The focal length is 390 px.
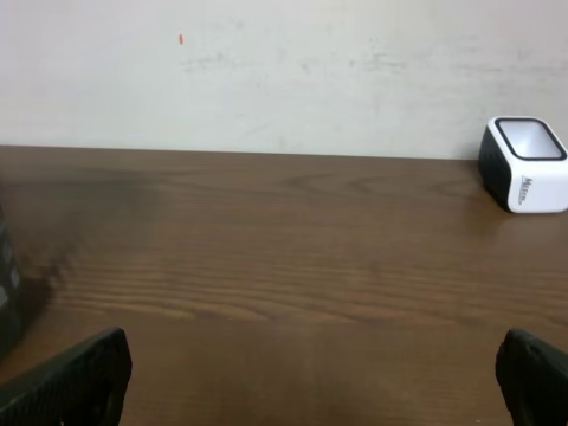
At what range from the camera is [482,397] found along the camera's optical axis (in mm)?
253

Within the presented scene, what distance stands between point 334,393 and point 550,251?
0.967 ft

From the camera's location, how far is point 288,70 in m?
0.543

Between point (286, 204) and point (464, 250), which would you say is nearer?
point (464, 250)

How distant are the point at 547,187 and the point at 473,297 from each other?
20.4 cm

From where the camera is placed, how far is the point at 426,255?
1.279ft

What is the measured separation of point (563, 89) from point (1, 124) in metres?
0.859

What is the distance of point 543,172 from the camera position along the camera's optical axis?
0.423 metres

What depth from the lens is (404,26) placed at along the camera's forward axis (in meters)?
0.496

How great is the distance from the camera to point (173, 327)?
1.036 feet

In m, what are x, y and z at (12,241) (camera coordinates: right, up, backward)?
(-0.283, -0.030, -0.421)

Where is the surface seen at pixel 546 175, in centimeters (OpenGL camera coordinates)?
(30.6, 4.4, -42.5)

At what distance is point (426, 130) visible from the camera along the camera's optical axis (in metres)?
0.571

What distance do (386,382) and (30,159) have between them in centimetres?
60.4

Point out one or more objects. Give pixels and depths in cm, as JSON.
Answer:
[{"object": "pale wall", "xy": [285, 71], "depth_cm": 54.4}]

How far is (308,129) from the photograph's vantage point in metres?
0.587

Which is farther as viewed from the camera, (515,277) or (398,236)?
(398,236)

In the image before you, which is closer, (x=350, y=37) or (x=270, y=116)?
(x=350, y=37)
